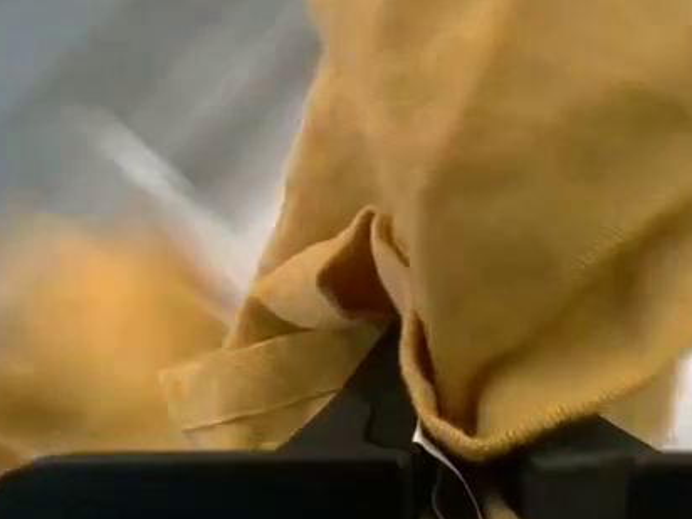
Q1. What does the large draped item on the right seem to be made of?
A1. Soft woven or knitted fabric

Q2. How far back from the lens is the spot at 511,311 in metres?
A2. 0.087 m

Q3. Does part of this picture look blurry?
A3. Yes, the left side of the picture is noticeably blurred.

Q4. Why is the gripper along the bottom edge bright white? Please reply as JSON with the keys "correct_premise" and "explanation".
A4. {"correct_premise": false, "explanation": "The gripper along the bottom edge is black, not bright white."}

